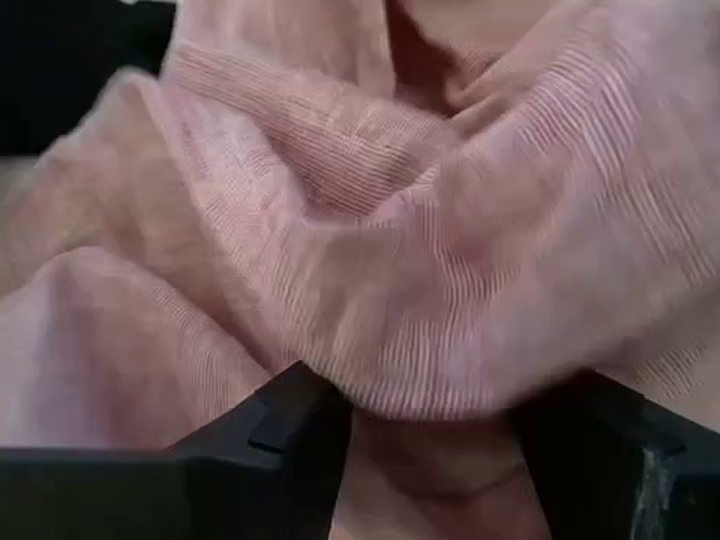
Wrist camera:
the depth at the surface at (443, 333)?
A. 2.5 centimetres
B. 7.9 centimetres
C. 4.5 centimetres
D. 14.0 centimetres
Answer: B
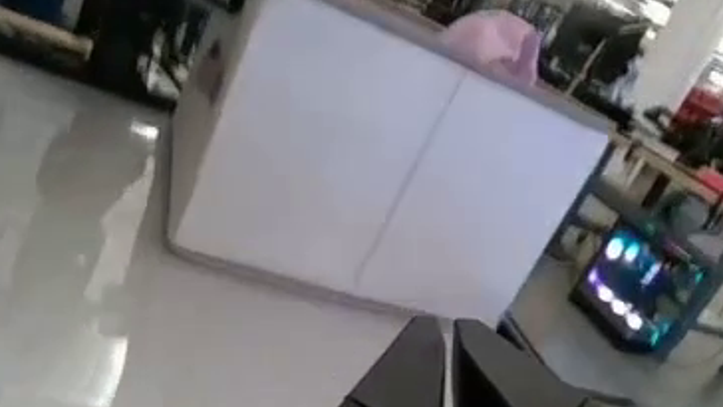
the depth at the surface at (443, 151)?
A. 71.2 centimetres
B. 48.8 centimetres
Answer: B
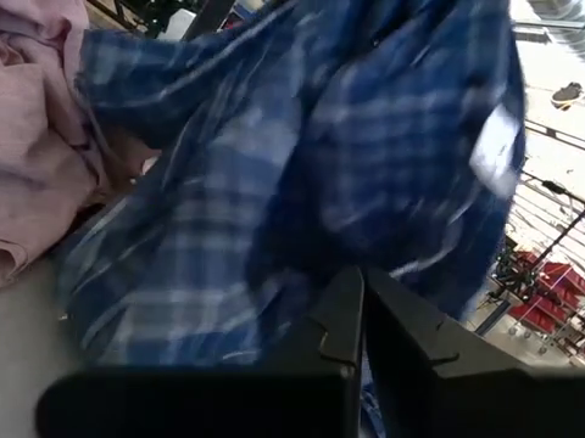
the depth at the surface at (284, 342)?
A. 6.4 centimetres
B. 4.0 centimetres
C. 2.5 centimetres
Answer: A
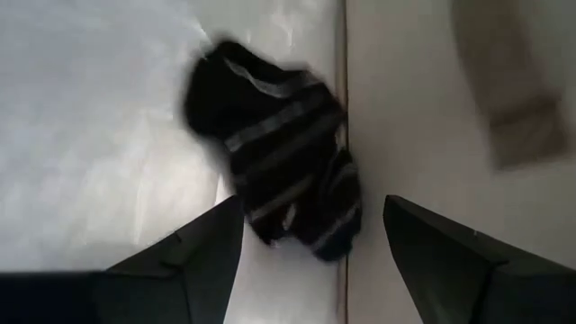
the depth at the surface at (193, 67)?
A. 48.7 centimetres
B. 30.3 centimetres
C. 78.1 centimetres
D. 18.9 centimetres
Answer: D
